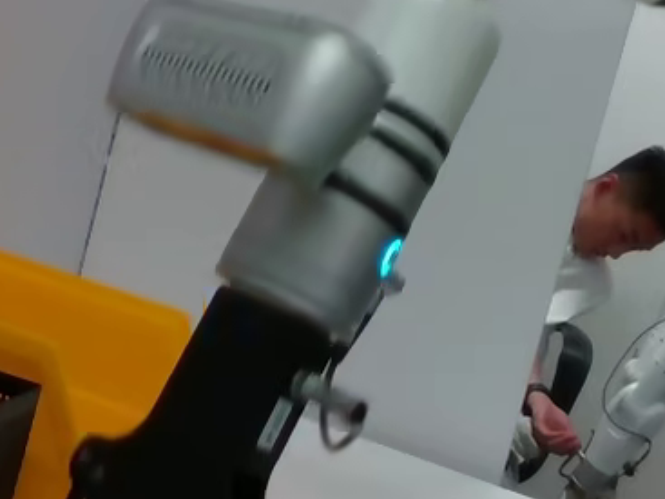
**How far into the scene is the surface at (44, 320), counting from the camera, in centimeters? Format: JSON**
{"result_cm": 62.4}

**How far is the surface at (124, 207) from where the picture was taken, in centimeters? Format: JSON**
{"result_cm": 96.5}

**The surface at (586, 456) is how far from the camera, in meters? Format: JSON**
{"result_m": 2.071}

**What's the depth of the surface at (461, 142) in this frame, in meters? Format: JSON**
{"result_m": 0.891}

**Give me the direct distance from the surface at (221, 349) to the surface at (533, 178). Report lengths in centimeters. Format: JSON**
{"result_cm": 53.6}

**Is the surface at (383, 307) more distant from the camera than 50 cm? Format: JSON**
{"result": true}

